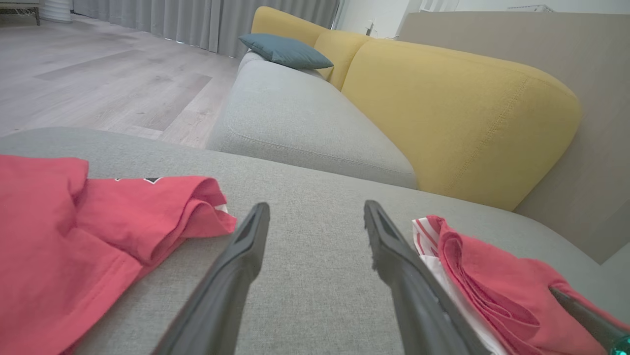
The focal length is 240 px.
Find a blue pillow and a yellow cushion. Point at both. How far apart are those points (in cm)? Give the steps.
Blue pillow: pixel (283, 51), depth ≈ 144.7 cm
Yellow cushion: pixel (478, 115), depth ≈ 58.8 cm
Offset in the image plane ≈ 88.5 cm
Depth offset = 144.7 − 58.8 = 85.9 cm
Distance = √(offset in the image plane² + depth offset²) = √(88.5² + 85.9²) = 123.3 cm
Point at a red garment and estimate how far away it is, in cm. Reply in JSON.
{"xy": [92, 230], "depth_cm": 15.9}
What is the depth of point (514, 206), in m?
0.722
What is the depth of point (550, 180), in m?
0.675
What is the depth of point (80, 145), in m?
0.282
